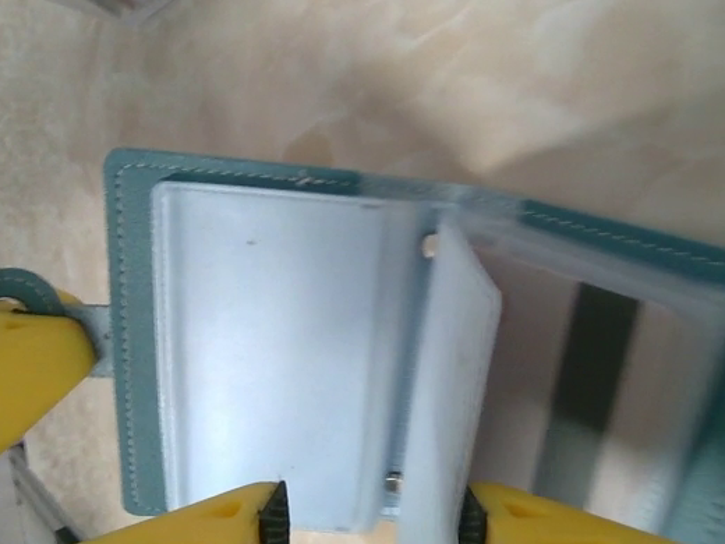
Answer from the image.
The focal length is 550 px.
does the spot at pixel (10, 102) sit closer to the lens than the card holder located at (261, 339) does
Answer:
Nope
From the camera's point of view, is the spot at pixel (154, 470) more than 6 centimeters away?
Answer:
Yep
